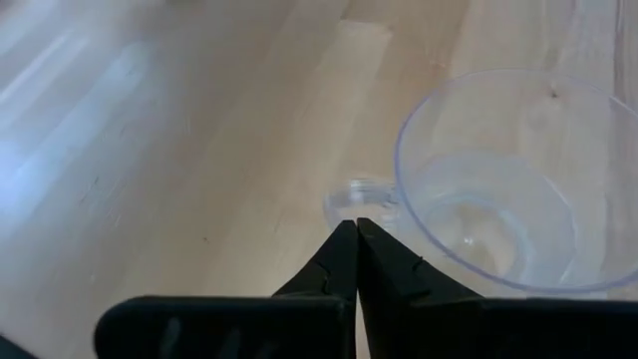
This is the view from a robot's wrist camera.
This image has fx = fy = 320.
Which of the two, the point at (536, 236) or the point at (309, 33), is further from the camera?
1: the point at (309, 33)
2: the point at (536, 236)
1: the point at (309, 33)
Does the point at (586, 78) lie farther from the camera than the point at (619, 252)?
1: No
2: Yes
2: Yes
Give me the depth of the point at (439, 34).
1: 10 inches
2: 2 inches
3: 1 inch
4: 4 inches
1: 10 inches
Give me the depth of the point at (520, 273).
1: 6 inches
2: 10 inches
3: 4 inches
1: 6 inches
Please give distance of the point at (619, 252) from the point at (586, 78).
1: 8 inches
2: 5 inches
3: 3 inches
2: 5 inches
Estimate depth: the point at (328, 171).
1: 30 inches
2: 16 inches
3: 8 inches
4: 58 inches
3: 8 inches
